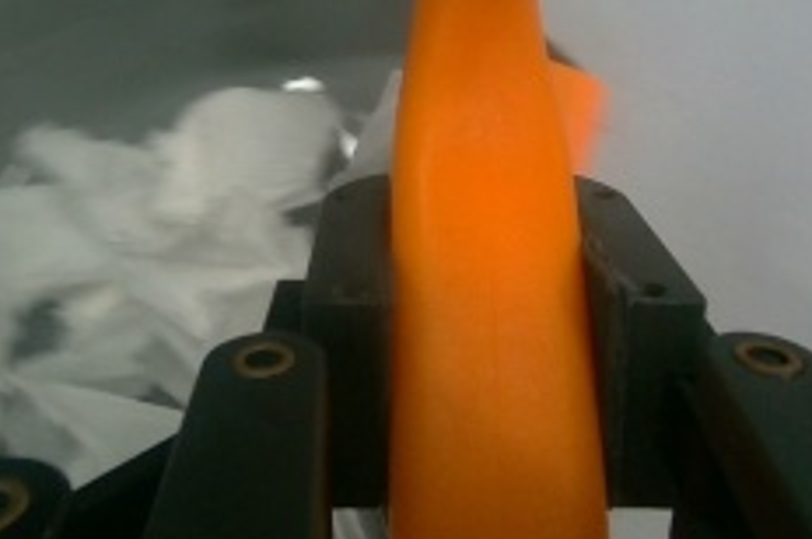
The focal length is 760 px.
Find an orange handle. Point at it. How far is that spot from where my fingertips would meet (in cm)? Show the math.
Where the fingertips would meet: at (461, 239), depth ≈ 11.2 cm
Orange handle: at (498, 453), depth ≈ 7.4 cm
Forward = object depth - fingertip depth = 7.4 - 11.2 = -3.8 cm
Right of the fingertips ≈ 0.1 cm
Down from the fingertips ≈ 1.9 cm
Straight-line distance = √(forward² + right² + down²) = √((-3.8)² + 0.1² + 1.9²) = 4.2 cm
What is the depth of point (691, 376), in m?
0.07
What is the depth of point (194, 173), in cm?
18.7
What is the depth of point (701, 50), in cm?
18.9
